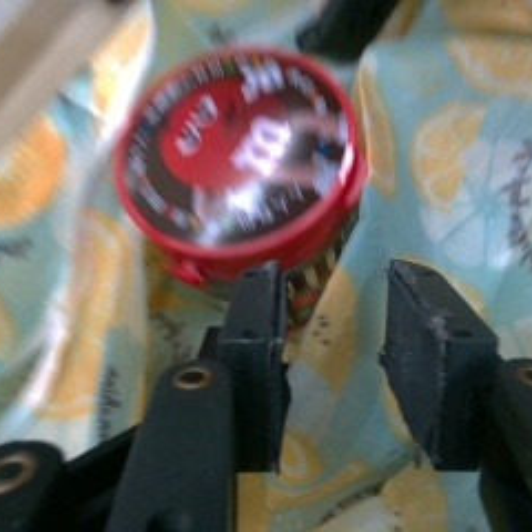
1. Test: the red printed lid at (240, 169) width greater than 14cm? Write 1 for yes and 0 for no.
0
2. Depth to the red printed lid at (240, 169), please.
~119mm
